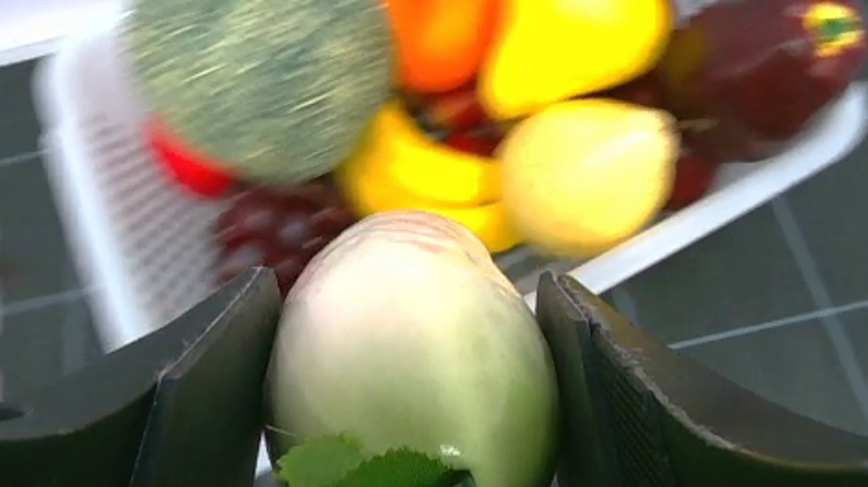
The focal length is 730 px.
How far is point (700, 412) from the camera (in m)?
0.078
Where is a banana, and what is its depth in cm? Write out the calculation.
Pixel: (437, 171)
Edges: (414, 194), (444, 144)
Apparent span = √((444 − 414)² + (194 − 144)²) = 58 px
Physical span ≈ 2.9 cm
Depth = focal length × physical span ÷ apparent span = 730 × 2.9 ÷ 58 = 36.5 cm
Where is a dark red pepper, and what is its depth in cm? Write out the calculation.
Pixel: (770, 54)
Edges: (707, 5), (810, 117)
Apparent span = √((810 − 707)² + (117 − 5)²) = 152 px
Physical span ≈ 6.3 cm
Depth = focal length × physical span ÷ apparent span = 730 × 6.3 ÷ 152 = 30.3 cm
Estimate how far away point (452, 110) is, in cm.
40.1
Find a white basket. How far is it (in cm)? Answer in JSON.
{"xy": [141, 236], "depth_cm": 35.3}
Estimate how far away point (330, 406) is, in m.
0.112
